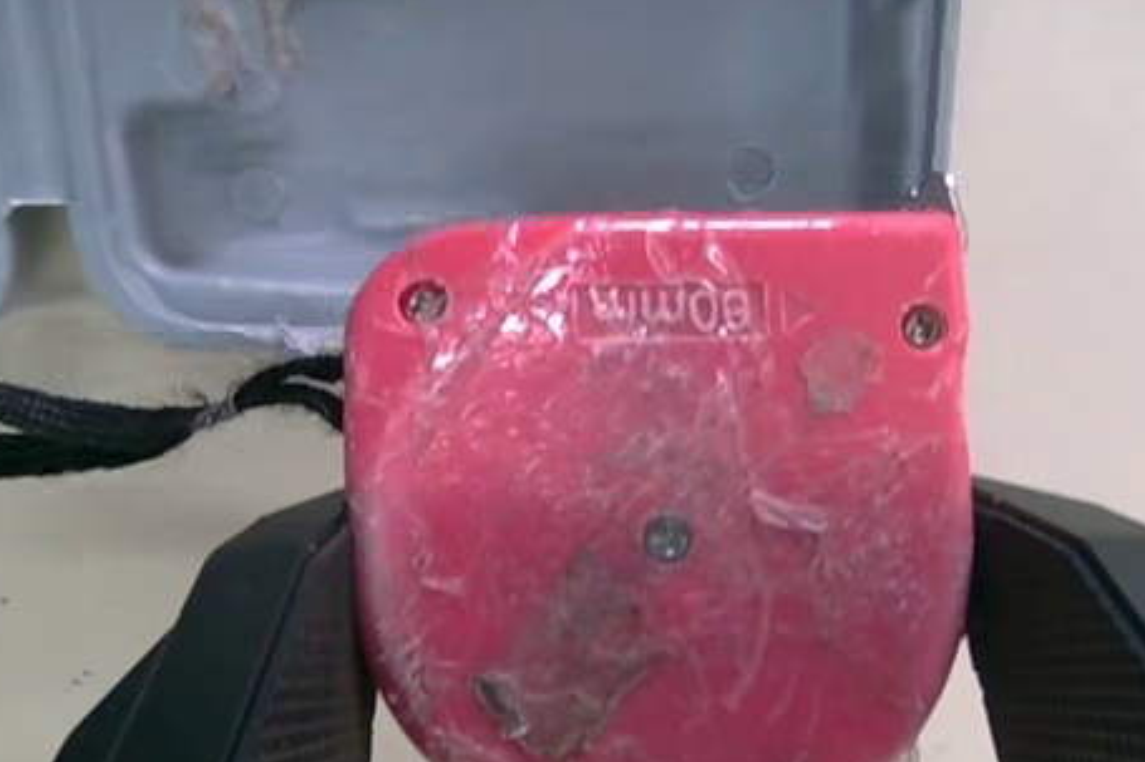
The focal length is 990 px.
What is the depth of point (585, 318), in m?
0.09
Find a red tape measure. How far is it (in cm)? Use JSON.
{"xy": [653, 489], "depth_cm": 8.7}
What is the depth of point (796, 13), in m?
0.15
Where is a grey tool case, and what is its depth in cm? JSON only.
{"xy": [61, 134], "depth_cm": 12.8}
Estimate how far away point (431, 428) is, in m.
0.09
